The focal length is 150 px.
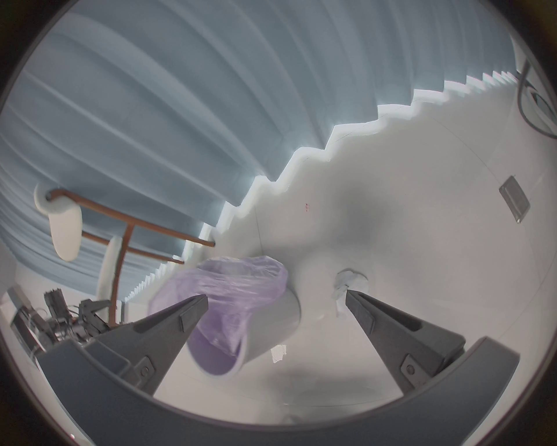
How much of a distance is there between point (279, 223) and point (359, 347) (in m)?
0.471

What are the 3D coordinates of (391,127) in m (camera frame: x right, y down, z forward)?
(0.447, -0.379, 0.442)

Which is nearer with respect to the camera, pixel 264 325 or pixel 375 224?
pixel 264 325

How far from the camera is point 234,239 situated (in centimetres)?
67.9

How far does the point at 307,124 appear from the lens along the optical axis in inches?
18.14

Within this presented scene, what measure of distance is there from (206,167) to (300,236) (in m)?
0.435

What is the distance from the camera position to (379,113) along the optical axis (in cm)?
48.2

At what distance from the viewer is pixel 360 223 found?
40.5 centimetres

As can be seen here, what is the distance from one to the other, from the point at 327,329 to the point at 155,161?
2.590 feet

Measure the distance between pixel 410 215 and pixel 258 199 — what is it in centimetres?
58.9

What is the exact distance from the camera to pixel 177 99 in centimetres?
29.4

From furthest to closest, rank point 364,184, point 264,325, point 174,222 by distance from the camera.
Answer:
1. point 174,222
2. point 364,184
3. point 264,325

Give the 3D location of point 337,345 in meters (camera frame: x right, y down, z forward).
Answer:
(0.153, 0.313, 0.309)

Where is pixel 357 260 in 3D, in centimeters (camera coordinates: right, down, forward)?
(21.4, 9.8, 37.3)

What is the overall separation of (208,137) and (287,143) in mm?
308

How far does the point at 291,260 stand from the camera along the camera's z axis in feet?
1.607

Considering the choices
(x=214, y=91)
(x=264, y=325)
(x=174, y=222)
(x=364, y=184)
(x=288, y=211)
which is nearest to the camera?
(x=264, y=325)

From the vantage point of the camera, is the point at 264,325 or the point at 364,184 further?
the point at 364,184

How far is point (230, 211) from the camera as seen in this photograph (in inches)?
30.44

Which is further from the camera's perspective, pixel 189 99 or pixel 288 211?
pixel 288 211

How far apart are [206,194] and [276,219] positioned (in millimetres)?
360

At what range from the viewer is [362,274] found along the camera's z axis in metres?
0.350

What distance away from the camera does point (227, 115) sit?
14.67 inches
